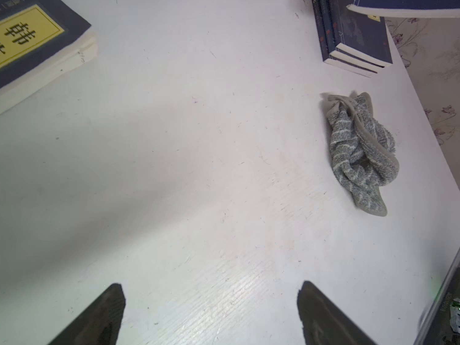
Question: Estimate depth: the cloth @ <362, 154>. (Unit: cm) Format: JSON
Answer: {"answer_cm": 28.3}

